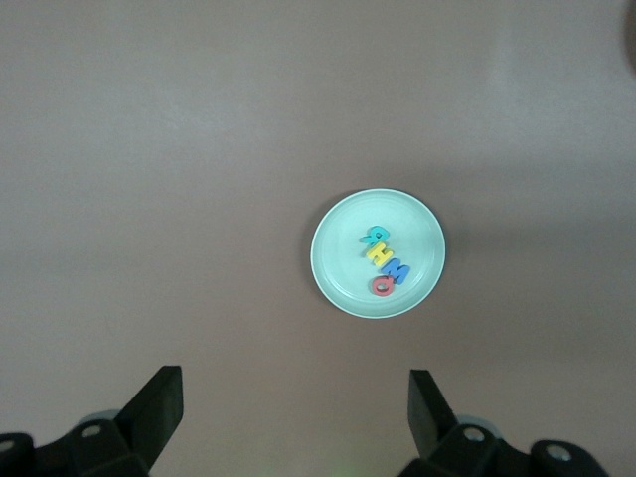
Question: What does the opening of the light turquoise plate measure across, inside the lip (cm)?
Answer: 19.0

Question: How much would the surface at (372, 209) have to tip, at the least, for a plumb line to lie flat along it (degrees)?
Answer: 86

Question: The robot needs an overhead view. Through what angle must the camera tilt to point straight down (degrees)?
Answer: 13

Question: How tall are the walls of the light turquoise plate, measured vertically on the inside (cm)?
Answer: 1.9

